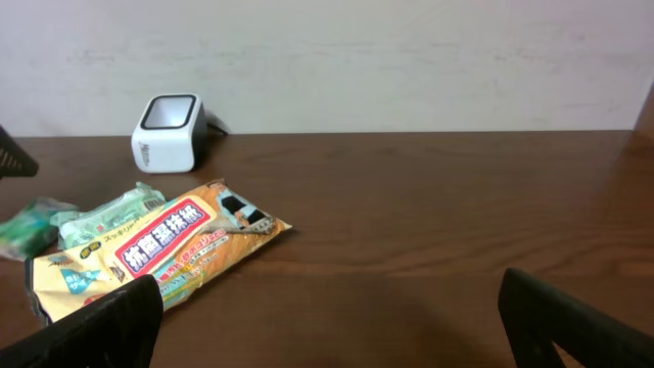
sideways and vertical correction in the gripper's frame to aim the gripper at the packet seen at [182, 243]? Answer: Aligning the claw with the packet seen at [182, 243] in the end effector's frame takes 12.9 cm left and 10.3 cm down.
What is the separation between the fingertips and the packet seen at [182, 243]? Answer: The fingertips are 24.1 cm from the packet seen at [182, 243].
